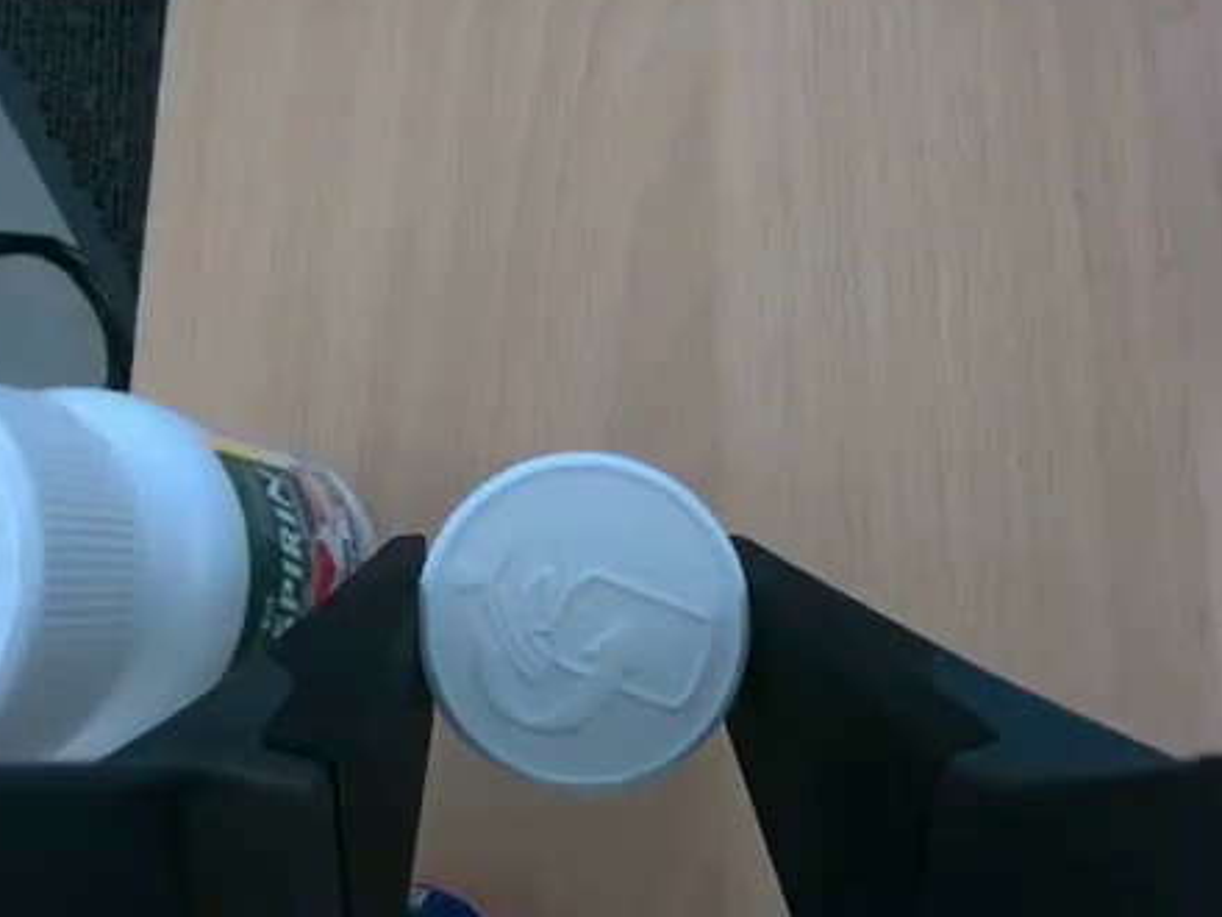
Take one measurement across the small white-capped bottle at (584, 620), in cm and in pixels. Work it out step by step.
True size ≈ 3.3 cm
Edge pixels: (584, 454), (584, 785)
Size in the image = 785 − 454 = 331 px
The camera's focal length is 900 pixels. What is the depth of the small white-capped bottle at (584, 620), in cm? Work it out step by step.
Distance from the camera = focal length × true size / size in the image = 900 × 3.3 / 331 = 9.0 cm
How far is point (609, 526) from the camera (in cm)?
9.2
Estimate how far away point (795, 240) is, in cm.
16.6
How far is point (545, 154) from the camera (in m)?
0.178
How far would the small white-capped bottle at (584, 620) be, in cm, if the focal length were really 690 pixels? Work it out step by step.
Distance from the camera = focal length × true size / size in the image = 690 × 3.3 / 331 = 6.9 cm
